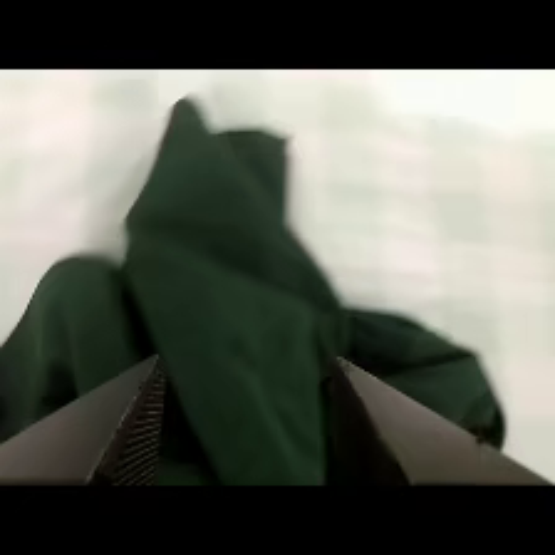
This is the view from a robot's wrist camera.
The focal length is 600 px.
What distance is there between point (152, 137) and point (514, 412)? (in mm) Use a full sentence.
distance from point (152, 137) to point (514, 412) is roughly 288 mm
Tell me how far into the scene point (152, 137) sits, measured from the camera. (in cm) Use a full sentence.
The distance from the camera to point (152, 137) is 37.0 cm.
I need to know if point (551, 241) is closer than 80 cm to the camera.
yes
